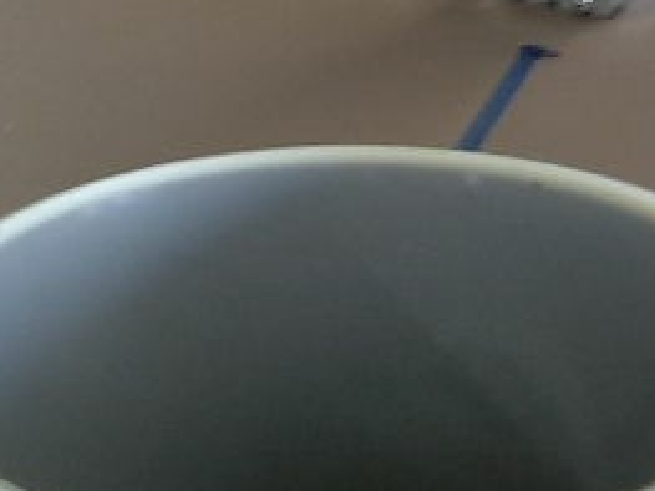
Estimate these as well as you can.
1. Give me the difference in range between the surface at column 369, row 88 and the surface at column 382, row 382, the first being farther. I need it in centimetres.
42.8 cm
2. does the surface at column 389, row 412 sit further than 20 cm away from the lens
no
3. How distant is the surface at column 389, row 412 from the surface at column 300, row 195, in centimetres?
2.6 cm
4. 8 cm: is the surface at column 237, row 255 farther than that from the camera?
yes
